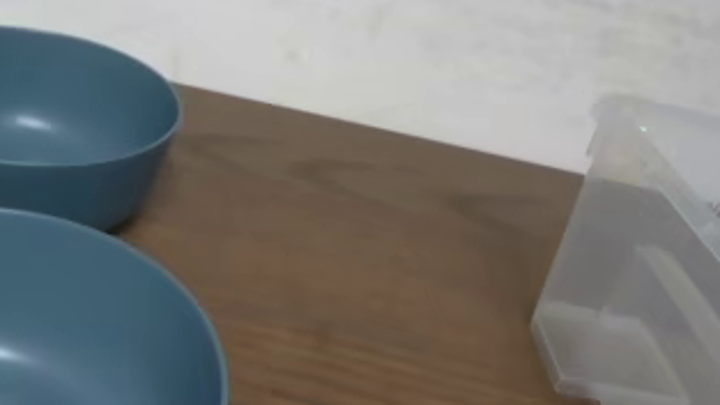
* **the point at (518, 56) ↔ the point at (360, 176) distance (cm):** 16.9
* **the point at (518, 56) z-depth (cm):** 61.3
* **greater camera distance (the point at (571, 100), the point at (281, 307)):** point at (571, 100)
